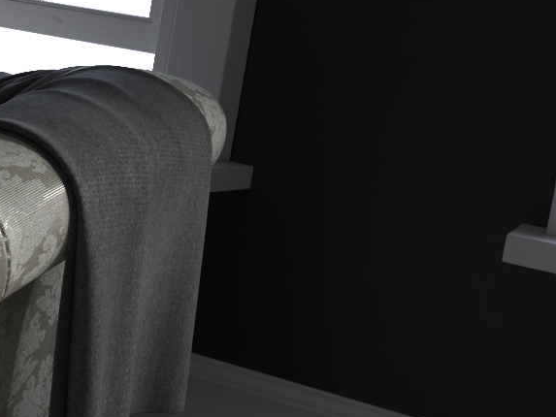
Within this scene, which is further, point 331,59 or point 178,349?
point 331,59

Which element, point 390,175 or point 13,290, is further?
point 390,175

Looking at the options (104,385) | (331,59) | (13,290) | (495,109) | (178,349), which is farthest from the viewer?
(331,59)

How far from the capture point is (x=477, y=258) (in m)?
2.27

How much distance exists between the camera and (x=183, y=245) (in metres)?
1.46

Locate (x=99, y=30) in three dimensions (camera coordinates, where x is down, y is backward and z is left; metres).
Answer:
(-0.54, -2.61, 0.53)

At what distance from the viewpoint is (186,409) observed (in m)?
2.61

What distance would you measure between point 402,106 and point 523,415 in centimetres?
88

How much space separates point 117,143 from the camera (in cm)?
123

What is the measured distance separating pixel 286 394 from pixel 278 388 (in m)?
0.03

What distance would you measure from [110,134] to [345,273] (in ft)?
4.23

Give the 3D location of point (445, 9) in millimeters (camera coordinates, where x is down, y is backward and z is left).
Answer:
(-535, -2261, -450)

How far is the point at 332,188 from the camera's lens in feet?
7.93

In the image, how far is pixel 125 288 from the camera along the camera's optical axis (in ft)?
4.14

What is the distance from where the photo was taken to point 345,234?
2.41 metres

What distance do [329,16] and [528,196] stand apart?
743mm

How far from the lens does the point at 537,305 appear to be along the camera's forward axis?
2.22m

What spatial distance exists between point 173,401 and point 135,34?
1.38 meters

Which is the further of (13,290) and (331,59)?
(331,59)

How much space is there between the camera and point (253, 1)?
245 cm

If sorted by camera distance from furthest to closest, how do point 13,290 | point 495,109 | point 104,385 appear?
point 495,109
point 104,385
point 13,290

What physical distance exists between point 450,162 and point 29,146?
1379mm

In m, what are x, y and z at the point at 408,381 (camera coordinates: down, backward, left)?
(0.48, -2.37, -0.36)
